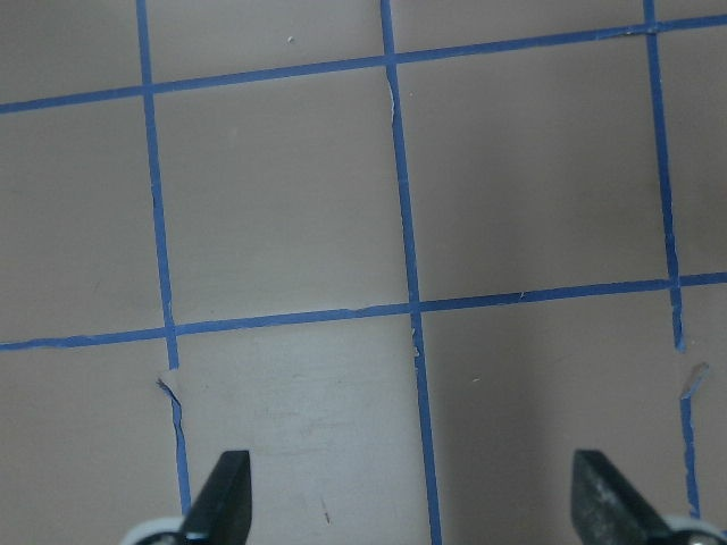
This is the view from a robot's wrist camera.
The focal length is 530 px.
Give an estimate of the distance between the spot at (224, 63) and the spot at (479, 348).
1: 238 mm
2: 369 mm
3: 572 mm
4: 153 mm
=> 2
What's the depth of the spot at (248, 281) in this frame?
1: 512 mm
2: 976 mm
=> 1
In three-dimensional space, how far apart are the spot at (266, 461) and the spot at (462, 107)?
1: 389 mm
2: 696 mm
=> 1
